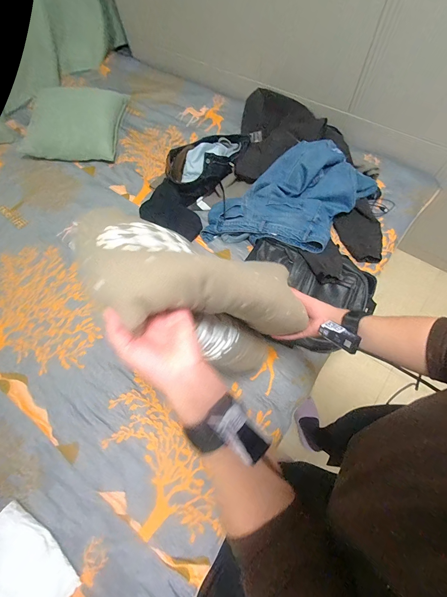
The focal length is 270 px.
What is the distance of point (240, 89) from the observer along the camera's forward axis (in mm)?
1308

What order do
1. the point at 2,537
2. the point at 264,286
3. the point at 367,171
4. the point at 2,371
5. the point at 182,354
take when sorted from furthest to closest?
the point at 367,171
the point at 2,371
the point at 2,537
the point at 264,286
the point at 182,354

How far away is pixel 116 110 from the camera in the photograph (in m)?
1.335

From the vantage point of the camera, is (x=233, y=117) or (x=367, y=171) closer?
(x=367, y=171)

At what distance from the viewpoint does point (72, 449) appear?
81.2cm

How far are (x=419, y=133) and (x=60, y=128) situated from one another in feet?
5.038

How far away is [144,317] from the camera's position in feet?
1.000

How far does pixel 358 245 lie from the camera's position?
0.996 m

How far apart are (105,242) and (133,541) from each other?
0.825 metres

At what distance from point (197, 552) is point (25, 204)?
57.18 inches

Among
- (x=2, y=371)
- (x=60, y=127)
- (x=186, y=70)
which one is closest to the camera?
(x=2, y=371)

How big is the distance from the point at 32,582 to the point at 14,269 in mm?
965

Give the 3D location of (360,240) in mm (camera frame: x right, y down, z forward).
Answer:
(510, -216, 998)

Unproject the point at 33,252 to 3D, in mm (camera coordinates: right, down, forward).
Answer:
(-769, -186, 1084)

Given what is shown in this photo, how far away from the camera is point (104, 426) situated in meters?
0.839

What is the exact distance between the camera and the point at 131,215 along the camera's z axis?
114.2 centimetres

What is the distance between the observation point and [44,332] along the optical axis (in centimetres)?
95.7

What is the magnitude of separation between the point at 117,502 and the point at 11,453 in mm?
359

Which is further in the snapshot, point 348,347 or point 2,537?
point 2,537

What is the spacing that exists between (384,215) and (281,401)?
816mm

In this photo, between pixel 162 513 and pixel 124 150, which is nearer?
pixel 162 513

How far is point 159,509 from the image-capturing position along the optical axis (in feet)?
2.466

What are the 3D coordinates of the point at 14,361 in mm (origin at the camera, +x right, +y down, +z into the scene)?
(-709, 213, 910)
